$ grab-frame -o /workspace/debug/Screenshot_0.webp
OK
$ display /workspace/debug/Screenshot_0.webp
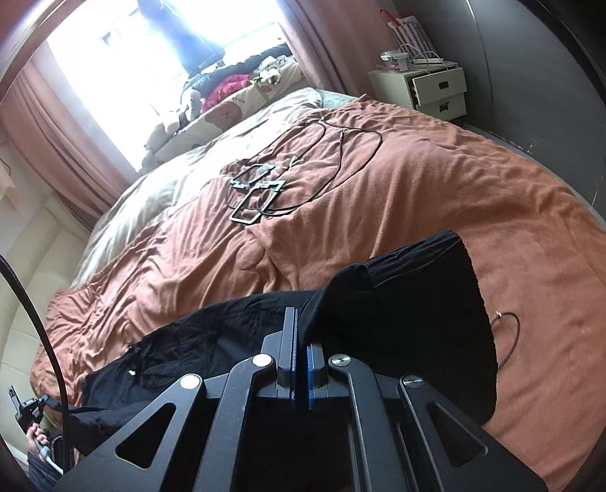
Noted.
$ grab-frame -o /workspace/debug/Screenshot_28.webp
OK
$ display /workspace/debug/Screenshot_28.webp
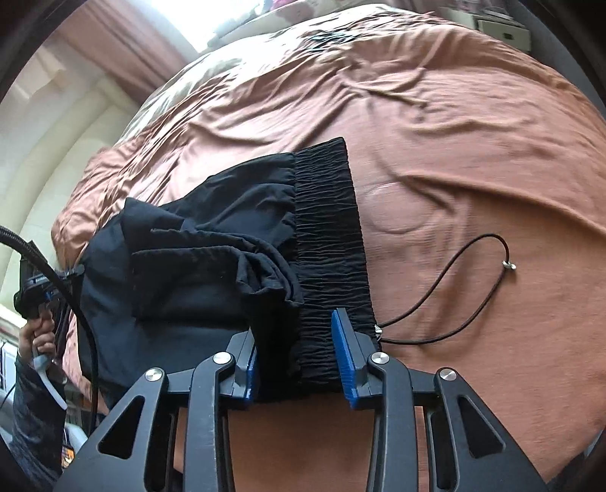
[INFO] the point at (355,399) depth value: 0.06 m.
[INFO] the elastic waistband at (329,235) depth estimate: 0.14 m.
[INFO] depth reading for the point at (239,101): 0.36 m.
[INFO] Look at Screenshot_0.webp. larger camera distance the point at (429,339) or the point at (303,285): The point at (303,285).
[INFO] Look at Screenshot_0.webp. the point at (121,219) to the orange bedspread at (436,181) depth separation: 0.58 m.
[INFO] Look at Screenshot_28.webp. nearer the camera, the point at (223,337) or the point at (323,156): The point at (223,337).
